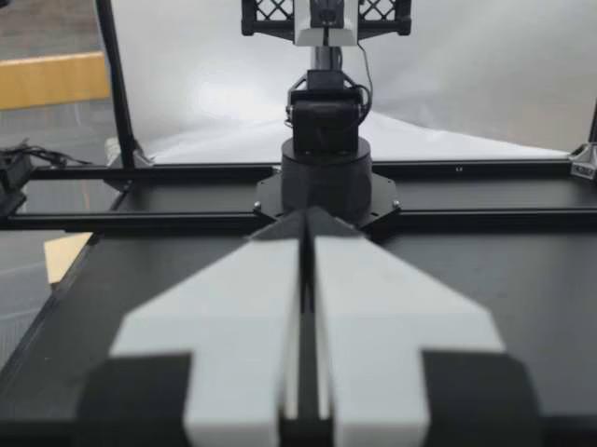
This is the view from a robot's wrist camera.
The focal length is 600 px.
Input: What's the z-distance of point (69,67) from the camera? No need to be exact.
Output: 2.54 m
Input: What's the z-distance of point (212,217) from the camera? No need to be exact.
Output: 0.74 m
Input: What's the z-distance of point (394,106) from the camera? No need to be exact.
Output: 1.06 m
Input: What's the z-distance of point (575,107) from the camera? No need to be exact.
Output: 1.03 m
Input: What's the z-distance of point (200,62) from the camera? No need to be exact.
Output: 0.98 m
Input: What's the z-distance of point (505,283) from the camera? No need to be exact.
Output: 0.62 m
